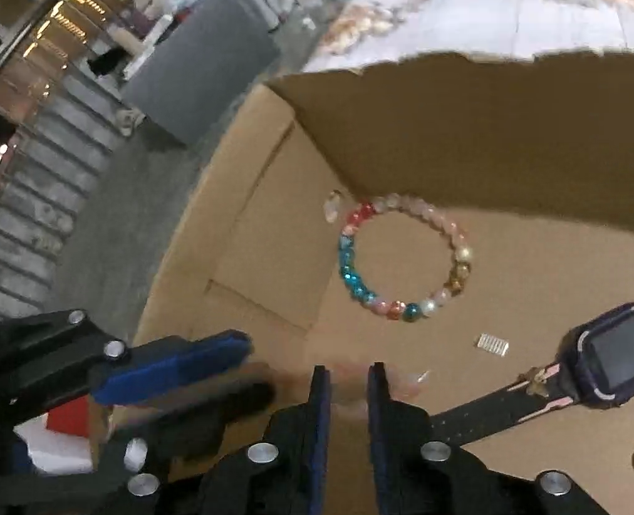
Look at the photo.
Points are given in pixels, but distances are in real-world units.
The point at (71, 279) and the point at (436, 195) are 2.086 m apart.
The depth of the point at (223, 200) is 0.191 m.
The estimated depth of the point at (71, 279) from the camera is 1.771 m.
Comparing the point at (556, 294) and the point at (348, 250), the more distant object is the point at (348, 250).
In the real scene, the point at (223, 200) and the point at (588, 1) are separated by 0.389 m, point to point.
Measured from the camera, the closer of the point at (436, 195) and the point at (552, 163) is the point at (552, 163).
